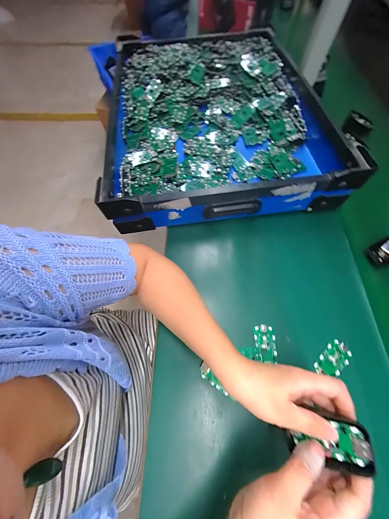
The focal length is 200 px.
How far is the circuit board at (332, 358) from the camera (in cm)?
29.5
